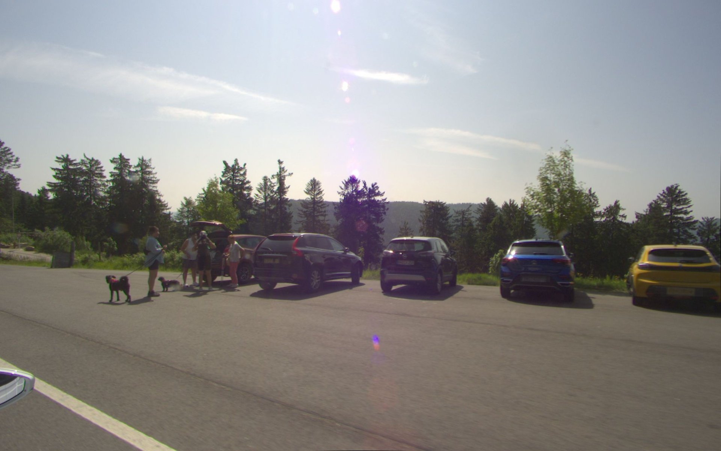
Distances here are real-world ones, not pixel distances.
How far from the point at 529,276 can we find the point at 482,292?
2033 millimetres

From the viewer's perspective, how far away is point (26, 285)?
37.9ft

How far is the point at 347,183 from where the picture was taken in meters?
77.5

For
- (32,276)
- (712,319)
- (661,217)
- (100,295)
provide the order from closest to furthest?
(712,319) → (100,295) → (32,276) → (661,217)

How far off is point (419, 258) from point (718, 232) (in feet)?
278

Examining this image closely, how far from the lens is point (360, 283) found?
1318cm

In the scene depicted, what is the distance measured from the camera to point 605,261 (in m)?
73.4

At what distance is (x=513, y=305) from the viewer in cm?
882

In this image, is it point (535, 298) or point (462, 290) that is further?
point (462, 290)

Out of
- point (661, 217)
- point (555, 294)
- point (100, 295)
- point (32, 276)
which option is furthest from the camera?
point (661, 217)

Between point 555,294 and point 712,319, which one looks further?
point 555,294

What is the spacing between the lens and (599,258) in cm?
7357

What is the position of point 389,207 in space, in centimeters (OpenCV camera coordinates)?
(575, -483, 7541)

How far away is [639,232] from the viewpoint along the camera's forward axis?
7502cm

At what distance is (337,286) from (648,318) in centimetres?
801

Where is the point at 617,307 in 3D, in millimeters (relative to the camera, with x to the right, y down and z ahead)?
(5968, 1676, 8586)

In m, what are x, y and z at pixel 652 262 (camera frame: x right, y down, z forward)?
(6.74, 0.67, 8.53)

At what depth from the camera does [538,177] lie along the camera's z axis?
13.8 metres

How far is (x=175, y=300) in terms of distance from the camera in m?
8.83

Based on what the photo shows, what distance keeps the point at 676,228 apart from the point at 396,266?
78.5 m

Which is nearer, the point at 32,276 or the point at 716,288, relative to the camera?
the point at 716,288

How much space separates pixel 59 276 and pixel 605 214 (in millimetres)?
86365

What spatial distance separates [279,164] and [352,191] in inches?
642
